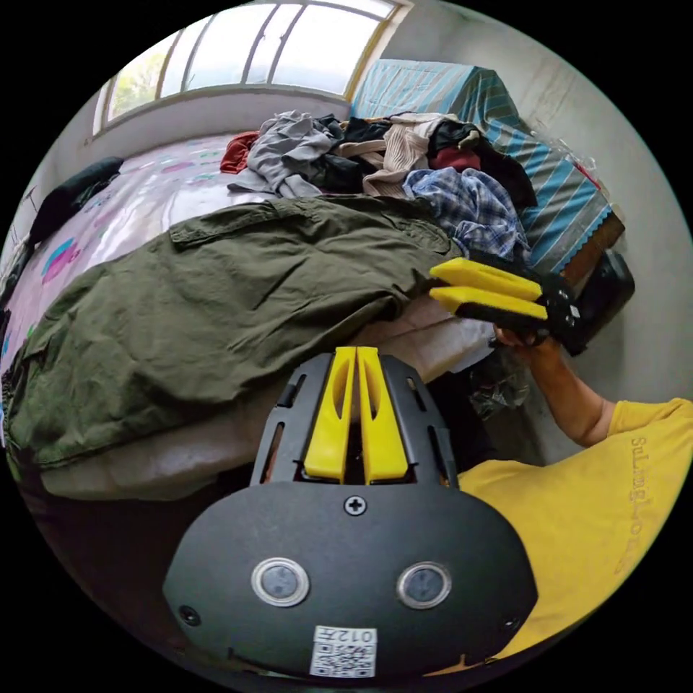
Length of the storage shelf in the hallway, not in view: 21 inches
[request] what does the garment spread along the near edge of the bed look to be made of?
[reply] Woven fabric, probably cotton
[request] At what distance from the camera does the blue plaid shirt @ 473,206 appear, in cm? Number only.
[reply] 43.6
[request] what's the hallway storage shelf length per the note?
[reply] The note gives the hallway storage shelf length as 21 inches.
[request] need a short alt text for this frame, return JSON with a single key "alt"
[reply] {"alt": "Fisheye view of clothes laid out and piled on a bed, with two yellow-tipped grippers in front"}
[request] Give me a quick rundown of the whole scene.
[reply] A fisheye camera looks past a gripper at a bed with a garment spread along its near edge and a heap of mixed clothing behind it. A person in a yellow top is on the right, holding a second gripper over the bed. There's a wide window at the back and a cloth-draped piece of furniture beside the bed.
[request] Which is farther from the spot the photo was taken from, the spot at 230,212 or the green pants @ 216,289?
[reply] spot at 230,212
